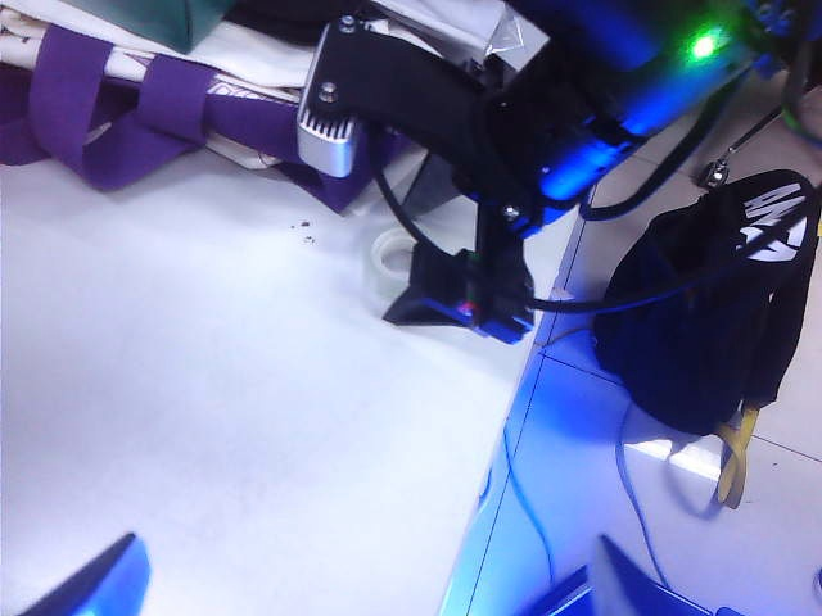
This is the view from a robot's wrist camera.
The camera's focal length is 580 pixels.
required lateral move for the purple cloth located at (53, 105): Left
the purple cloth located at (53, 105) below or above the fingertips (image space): Above
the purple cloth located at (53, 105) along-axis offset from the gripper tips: 26.4 centimeters
